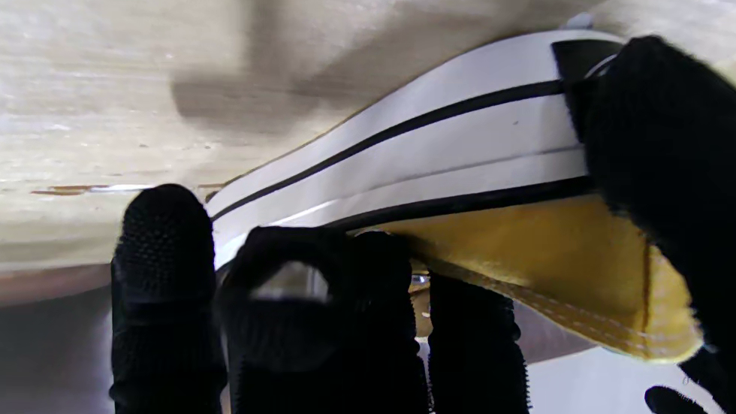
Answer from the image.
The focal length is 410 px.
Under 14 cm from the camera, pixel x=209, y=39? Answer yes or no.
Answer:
Yes.
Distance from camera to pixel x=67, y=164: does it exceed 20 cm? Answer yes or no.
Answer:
No.
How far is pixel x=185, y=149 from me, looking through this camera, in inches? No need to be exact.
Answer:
The camera is 5 in from pixel x=185, y=149.
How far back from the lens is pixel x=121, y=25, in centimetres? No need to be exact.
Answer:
It's about 6 cm away.
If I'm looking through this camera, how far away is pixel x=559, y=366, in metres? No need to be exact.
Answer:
Maybe 0.63 m.
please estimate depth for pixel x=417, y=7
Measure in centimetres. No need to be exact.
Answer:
I'd estimate 7 cm.
